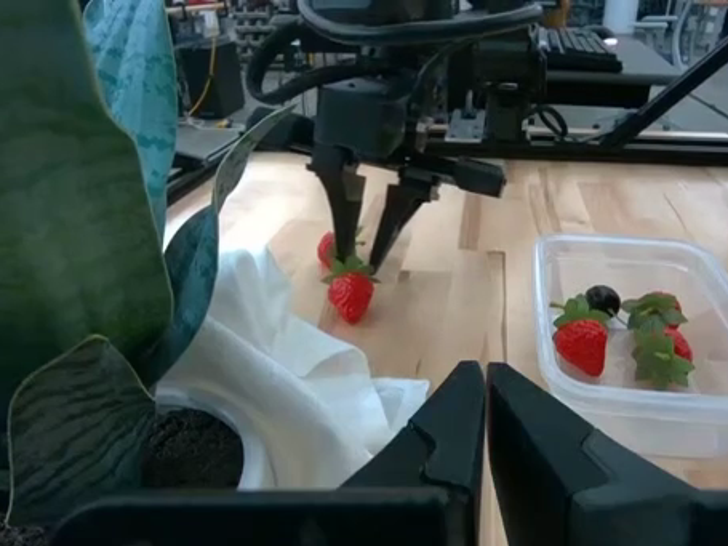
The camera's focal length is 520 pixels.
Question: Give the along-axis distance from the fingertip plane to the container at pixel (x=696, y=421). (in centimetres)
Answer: That'd be 12.9 cm.

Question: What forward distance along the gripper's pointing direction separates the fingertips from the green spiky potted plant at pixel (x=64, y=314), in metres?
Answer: Something like 0.006 m.

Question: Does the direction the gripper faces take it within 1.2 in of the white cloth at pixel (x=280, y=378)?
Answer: nope

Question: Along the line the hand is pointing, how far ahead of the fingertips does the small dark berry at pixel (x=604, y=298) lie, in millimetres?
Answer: Close to 262 mm.

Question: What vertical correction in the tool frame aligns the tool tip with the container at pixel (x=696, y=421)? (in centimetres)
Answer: The TCP, moving up or down in gripper coordinates to center on the container at pixel (x=696, y=421), needs to go 9.6 cm down.

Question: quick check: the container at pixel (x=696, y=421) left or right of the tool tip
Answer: The answer is right.

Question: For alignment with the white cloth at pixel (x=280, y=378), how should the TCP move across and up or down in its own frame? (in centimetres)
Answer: Move the gripper 6.8 cm left and 4.0 cm down.

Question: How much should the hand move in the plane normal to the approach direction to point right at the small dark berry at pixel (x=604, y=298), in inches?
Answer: You'd move 4.4 in right and 3.1 in down.

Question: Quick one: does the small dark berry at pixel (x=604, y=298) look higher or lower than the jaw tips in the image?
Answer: The small dark berry at pixel (x=604, y=298) is higher in the image.

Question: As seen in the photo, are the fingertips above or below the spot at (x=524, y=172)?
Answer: In the photo, the fingertips are below the spot at (x=524, y=172).

